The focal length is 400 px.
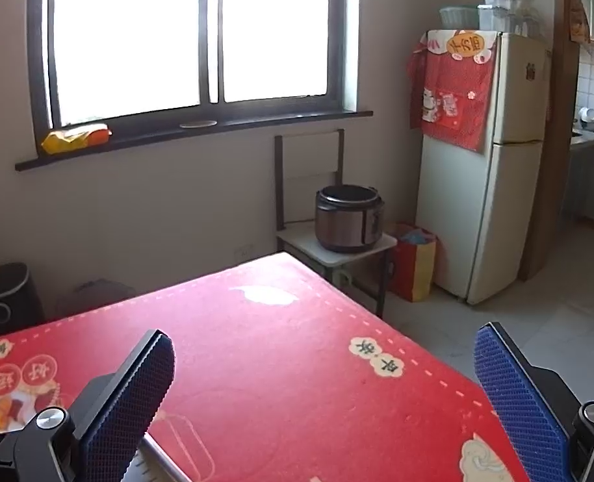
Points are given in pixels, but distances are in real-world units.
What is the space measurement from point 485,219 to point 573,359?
81.1 centimetres

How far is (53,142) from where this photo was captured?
1.167 meters

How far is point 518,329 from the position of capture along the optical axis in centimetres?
175.2

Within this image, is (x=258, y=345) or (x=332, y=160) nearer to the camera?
(x=258, y=345)

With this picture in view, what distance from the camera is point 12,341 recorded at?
24.49 inches

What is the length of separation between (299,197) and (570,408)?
1.774 meters

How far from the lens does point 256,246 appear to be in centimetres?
179.5

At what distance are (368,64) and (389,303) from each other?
121.1 cm

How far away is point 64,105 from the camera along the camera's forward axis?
1245 millimetres

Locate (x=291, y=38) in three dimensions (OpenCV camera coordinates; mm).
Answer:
(-35, -931, 1684)

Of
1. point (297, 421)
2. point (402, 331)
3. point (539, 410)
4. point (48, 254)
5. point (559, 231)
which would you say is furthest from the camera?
point (559, 231)

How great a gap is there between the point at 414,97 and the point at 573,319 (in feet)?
4.819

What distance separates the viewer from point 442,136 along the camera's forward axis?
1.812 meters

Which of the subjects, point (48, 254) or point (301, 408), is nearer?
point (301, 408)

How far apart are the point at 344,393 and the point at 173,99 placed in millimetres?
1346

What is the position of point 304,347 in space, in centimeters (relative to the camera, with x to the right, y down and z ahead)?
(1.1, 17.7, 65.6)

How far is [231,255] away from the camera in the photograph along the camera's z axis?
1735 millimetres

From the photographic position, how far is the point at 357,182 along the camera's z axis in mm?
1994

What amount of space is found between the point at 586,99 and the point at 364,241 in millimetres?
3127

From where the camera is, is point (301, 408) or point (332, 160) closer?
point (301, 408)

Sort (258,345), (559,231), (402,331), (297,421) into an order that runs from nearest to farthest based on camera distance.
(297,421)
(258,345)
(402,331)
(559,231)

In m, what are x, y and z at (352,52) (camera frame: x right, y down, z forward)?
(0.258, -0.897, 1.759)

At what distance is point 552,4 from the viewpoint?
1.475 metres
